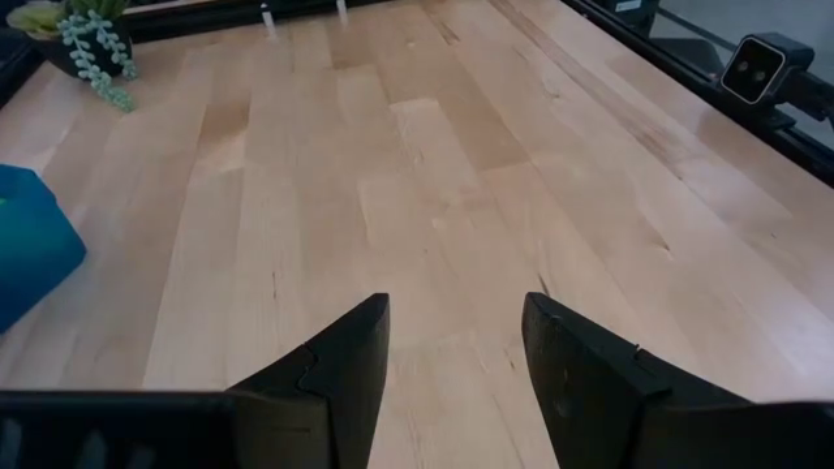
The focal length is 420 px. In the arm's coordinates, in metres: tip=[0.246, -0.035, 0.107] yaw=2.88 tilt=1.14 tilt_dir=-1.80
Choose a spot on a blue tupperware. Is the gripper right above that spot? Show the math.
Blue tupperware: at (42, 246)
Where the gripper would land: (465, 463)
Offset right in the picture ≈ -0.266 m
Offset up in the picture ≈ 0.127 m
Picture right, in the arm's axes = (cos(yaw), sin(yaw)) = (cos(2.88), sin(2.88)) = (-0.966, 0.259)
Picture up, in the arm's axes = (-sin(yaw), cos(yaw)) = (-0.259, -0.966)
Move = offset right * picture right + offset up * picture up = -0.266 * (-0.966, 0.259) + 0.127 * (-0.259, -0.966) = (0.224, -0.192) m
Target = tip + move = (0.246, -0.035) + (0.224, -0.192) = (0.470, -0.227) m
Length of the move = sqrt(0.224^2 + (-0.192)^2) = 0.295 m
Lined up (within 0.02 m)? 0.295 >= 0.02, so no
